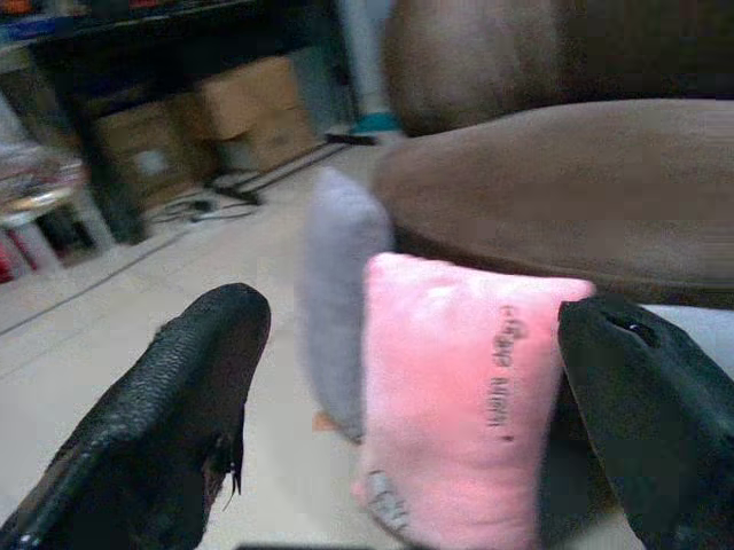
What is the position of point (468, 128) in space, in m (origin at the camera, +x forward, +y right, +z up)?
(0.810, 0.163, 0.255)

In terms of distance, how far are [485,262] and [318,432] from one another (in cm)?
45.7

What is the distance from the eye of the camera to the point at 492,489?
508 mm

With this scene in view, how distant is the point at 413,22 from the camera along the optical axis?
0.808 m

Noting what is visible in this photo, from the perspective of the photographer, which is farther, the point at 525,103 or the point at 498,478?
the point at 525,103

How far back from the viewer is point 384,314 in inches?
22.26

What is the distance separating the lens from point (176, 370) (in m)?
0.065

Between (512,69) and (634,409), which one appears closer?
(634,409)

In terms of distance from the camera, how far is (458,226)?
1.850 ft

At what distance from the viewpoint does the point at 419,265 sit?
568 millimetres

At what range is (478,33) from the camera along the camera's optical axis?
0.825 metres

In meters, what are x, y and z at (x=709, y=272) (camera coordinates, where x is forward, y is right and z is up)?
(0.420, 0.301, 0.003)

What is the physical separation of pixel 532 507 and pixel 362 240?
37.6 cm

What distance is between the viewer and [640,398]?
0.238 feet

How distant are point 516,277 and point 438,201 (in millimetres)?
159

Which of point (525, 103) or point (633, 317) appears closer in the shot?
point (633, 317)

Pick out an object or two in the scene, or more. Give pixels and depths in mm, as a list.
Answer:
- pink pillow (470,389): 483 mm

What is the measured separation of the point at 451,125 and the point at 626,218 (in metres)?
0.458
